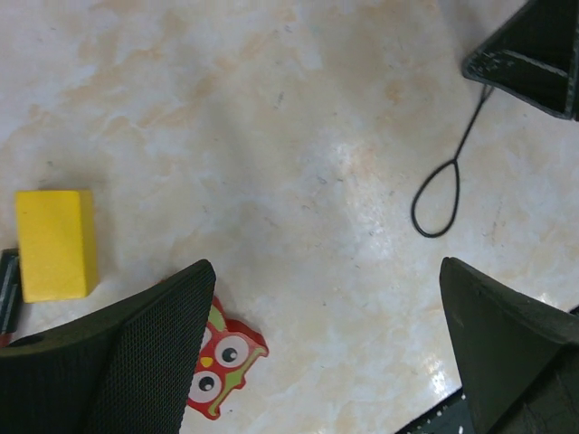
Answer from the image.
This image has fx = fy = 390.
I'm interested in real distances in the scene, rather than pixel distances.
Q1. Between pixel <157, 240> and pixel <98, 333>, how far is it?
A1. roughly 5.5 inches

Q2. Less than 20 inches from the camera: is that where pixel <252, 80> is? Yes or no?
A2. yes

Q3. I'm wondering how far pixel <194, 234> is from pixel <252, 80>.
A3. roughly 3.6 inches

